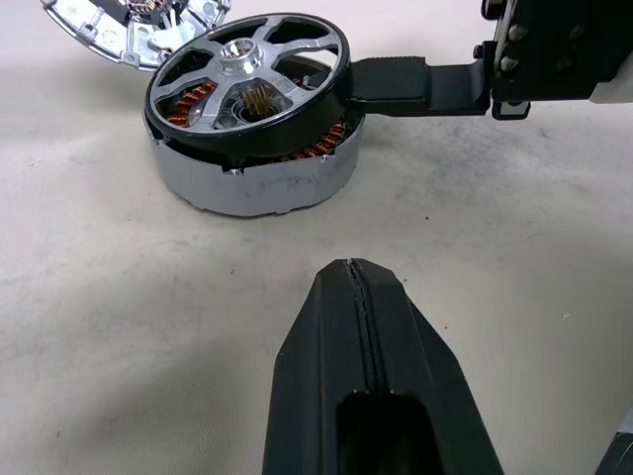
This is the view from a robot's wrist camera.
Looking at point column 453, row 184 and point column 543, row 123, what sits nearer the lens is point column 453, row 184.
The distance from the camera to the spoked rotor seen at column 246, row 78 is 0.148 metres.
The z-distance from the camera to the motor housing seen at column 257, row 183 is 0.141 metres.
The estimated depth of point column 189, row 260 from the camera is 0.142 metres.
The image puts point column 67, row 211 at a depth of 0.156 metres.
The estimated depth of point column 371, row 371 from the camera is 0.061 metres.
